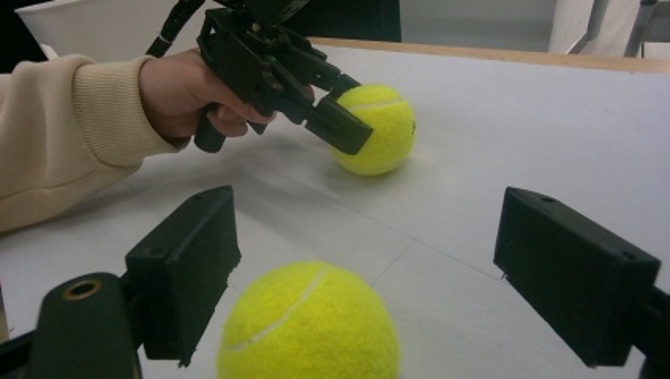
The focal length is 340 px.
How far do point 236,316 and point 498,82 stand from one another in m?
0.358

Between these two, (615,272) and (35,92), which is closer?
(615,272)

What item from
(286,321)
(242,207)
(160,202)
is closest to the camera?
(286,321)

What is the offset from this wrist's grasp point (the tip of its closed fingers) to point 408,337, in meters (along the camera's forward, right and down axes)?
(0.052, 0.027, 0.062)

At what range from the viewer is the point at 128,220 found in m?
0.274

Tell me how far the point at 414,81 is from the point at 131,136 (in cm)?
29.8

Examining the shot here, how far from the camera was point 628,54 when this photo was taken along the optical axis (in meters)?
1.382

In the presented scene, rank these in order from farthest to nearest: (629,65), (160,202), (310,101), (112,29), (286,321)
(629,65) > (112,29) > (160,202) > (310,101) > (286,321)

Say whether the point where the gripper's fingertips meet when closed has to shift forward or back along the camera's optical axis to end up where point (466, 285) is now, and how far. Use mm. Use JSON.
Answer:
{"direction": "forward", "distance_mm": 69}

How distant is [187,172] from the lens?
1.039ft

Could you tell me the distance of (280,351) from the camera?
0.339 ft

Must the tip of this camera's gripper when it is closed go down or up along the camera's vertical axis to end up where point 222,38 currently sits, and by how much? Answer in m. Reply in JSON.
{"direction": "up", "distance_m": 0.105}

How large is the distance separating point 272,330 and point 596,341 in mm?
83

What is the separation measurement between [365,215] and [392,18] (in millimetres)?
1729

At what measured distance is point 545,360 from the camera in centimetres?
14.5

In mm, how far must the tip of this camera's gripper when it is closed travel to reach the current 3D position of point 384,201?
135

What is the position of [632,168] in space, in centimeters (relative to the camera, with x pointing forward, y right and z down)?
(22.8, 20.1, -1.5)

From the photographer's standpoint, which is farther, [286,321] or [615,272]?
[286,321]

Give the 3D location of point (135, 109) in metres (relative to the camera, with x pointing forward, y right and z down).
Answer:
(0.254, -0.148, -0.060)

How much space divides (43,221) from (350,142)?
10.73 inches

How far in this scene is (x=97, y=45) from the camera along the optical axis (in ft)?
1.104

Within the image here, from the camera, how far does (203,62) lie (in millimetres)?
239

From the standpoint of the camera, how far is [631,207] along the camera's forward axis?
0.202m

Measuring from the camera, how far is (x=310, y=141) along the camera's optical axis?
32.8 cm

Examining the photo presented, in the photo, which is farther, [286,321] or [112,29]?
[112,29]

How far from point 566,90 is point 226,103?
1.027 ft

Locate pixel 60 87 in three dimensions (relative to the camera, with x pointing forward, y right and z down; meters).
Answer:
(0.245, -0.197, -0.074)
